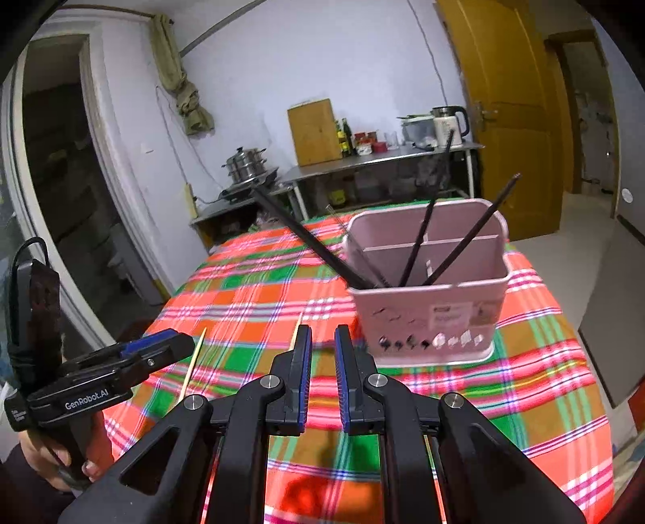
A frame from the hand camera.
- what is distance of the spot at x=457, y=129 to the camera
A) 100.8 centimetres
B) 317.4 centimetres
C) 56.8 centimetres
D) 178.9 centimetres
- A
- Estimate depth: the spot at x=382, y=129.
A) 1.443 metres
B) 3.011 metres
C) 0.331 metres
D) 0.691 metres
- A
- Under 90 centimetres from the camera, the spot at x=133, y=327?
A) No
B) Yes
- A
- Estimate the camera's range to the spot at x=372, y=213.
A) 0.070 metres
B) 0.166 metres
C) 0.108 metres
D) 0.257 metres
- D
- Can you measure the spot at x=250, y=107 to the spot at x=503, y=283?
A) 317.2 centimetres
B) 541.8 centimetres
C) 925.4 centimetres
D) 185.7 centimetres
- D
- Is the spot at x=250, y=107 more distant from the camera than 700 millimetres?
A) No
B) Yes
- B
